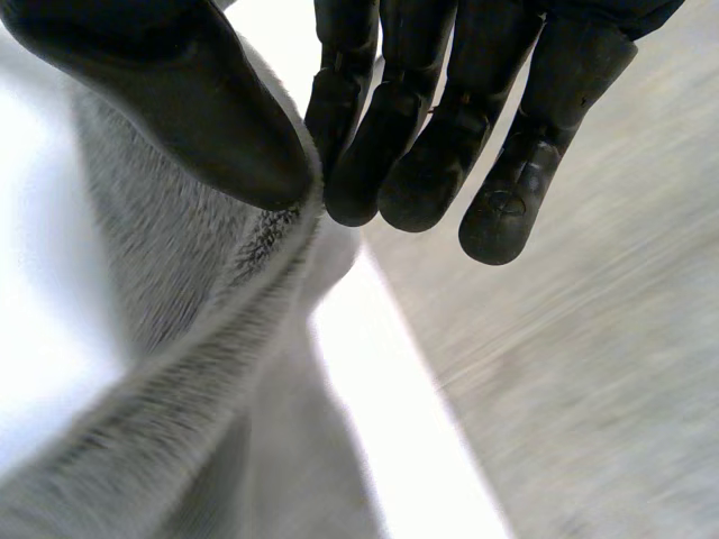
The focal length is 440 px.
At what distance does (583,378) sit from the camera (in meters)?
0.514

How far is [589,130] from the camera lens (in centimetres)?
58.0

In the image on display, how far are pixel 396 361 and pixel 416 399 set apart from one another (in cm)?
5.5

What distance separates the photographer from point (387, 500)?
39.4cm

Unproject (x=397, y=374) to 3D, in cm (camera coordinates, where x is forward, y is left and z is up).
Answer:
(56.0, -5.3, -13.7)

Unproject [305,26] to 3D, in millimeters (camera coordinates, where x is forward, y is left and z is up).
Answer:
(729, 84, 397)

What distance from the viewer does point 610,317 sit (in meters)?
0.513

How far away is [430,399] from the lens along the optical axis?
590 millimetres

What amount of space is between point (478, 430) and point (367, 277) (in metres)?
0.268

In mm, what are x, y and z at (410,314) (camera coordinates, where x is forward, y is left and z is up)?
(670, -83, -74)

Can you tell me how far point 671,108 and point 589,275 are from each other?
22.4 centimetres

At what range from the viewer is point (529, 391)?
21.46 inches

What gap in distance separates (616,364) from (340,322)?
318 mm

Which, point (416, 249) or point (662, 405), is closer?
point (662, 405)

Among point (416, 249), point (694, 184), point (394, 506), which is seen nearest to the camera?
point (394, 506)

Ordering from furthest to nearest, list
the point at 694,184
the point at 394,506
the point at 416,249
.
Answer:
the point at 416,249 > the point at 694,184 > the point at 394,506

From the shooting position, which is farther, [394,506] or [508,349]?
[508,349]

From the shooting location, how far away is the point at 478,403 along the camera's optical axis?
57.9 cm

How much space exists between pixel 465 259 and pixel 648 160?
25.4 centimetres

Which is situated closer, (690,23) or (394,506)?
(394,506)

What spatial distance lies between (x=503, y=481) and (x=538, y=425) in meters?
0.082

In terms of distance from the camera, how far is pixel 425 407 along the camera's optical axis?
56.3 centimetres

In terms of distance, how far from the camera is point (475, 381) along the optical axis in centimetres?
58.8
